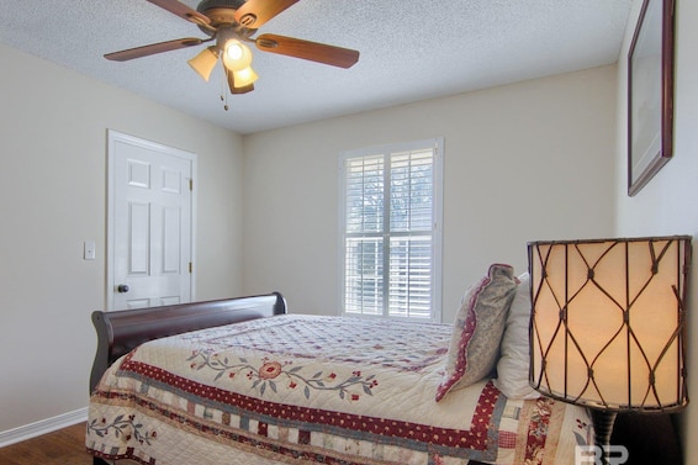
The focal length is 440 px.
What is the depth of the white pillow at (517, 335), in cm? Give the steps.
Edge pixels: (518, 276), (528, 399)
Real size ≈ 38.6 cm
Size in pixels = √((528 − 518)² + (399 − 276)²) = 123 px
Depth = focal length × real size ÷ size in pixels = 440 × 38.6 ÷ 123 = 138.1 cm
